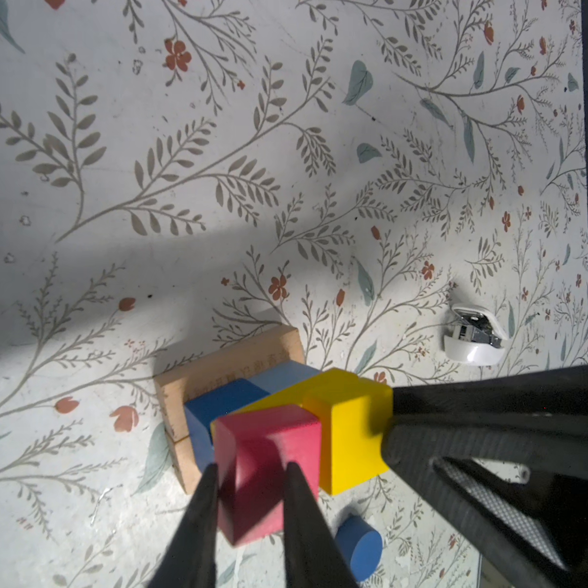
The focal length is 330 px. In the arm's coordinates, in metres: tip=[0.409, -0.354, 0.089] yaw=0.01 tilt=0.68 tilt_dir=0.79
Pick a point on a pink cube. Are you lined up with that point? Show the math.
Pink cube: pixel (268, 438)
Going straight down, the gripper lands at: (247, 485)
Gap right in the image ~ 0.005 m
Gap up in the image ~ 0.013 m
Image right, in the arm's axes = (cos(yaw), sin(yaw)) = (cos(0.01), sin(0.01)) = (1.000, 0.010)
Image up, in the arm's axes = (-sin(yaw), cos(yaw)) = (-0.010, 1.000)
Move = gap right * image right + gap up * image up = 0.005 * (1.000, 0.010) + 0.013 * (-0.010, 1.000) = (0.005, 0.013) m
New position = tip + move = (0.409, -0.354) + (0.005, 0.013) = (0.414, -0.341) m
Distance to move = sqrt(0.005**2 + 0.013**2) = 0.014 m
Lined up (within 0.02 m)? 0.014 < 0.02, so yes
